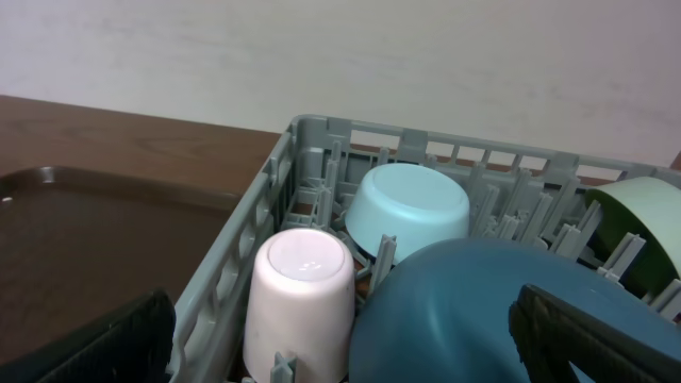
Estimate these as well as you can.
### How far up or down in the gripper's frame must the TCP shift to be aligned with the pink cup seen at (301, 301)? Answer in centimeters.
Down 5.6 centimeters.

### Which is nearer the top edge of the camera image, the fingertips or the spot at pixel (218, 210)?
The spot at pixel (218, 210).

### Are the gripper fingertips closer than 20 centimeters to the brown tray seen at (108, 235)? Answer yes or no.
No.

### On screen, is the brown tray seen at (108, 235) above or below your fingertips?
Above.

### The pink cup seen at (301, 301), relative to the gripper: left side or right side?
Left.

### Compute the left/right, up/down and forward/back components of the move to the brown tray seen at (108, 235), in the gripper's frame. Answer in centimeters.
Left 23.0 centimeters, down 11.2 centimeters, forward 21.8 centimeters.

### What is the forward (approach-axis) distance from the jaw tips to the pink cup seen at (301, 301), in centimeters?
About 6.7 centimeters.

